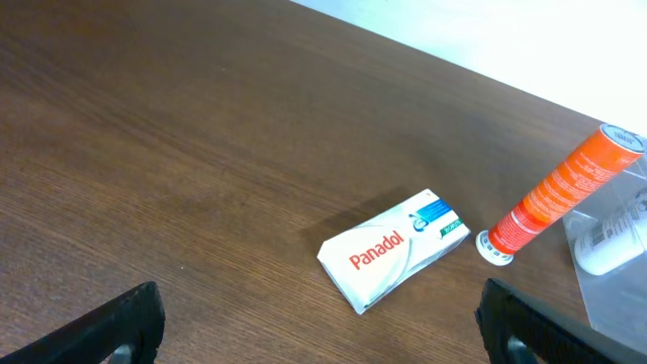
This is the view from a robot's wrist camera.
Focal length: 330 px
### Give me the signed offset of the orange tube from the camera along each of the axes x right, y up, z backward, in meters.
(0.175, 0.021, -0.197)

